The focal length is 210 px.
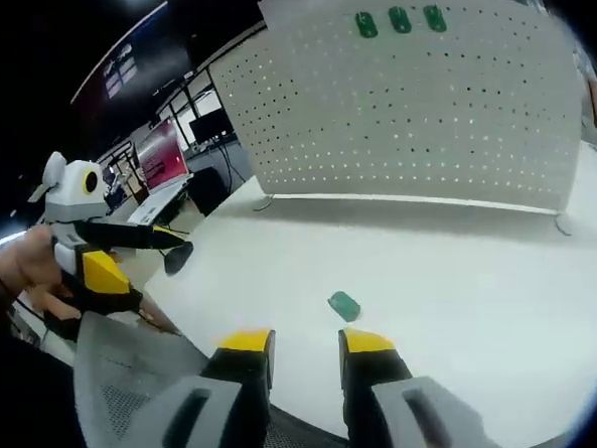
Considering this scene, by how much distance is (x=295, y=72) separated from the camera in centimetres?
30.0

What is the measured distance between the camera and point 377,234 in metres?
0.325

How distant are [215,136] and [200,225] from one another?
2644mm

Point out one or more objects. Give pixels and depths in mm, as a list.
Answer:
- white table [471, 285]: 190 mm
- green hook assembly [345, 306]: 234 mm
- perforated mounting plate [422, 114]: 249 mm

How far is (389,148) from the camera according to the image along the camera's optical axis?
0.318 meters

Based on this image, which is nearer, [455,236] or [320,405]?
[320,405]

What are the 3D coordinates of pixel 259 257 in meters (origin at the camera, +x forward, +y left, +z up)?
(0.381, 0.071, -0.060)

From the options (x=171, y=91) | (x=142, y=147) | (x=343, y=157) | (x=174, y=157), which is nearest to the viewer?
(x=343, y=157)

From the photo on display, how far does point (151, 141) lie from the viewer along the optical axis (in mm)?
658

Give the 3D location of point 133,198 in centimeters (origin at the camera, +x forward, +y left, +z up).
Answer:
(355.8, 355.6, 57.0)

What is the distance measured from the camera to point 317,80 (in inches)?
11.56

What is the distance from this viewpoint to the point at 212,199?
8.817ft

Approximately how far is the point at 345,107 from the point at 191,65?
1.635 ft

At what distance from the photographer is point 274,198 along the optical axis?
1.801 feet

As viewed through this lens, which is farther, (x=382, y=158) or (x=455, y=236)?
(x=382, y=158)

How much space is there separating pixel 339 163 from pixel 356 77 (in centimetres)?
16.9

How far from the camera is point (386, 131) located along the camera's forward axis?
0.300m

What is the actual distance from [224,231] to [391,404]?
1.701 feet
